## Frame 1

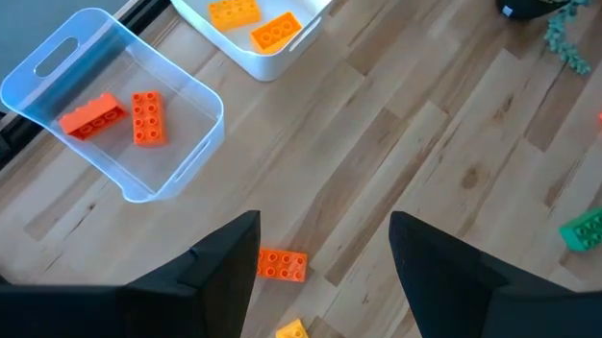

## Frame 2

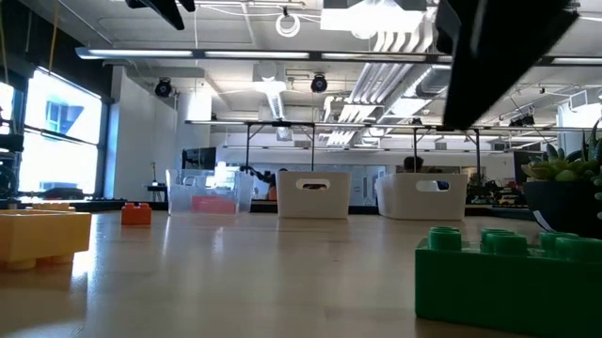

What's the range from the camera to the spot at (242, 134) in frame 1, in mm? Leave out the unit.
397
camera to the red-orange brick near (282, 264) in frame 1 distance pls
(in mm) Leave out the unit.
354
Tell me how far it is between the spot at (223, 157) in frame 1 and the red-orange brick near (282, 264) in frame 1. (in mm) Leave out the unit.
148
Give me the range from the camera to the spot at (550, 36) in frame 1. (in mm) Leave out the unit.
453
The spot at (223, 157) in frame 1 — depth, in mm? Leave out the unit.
390
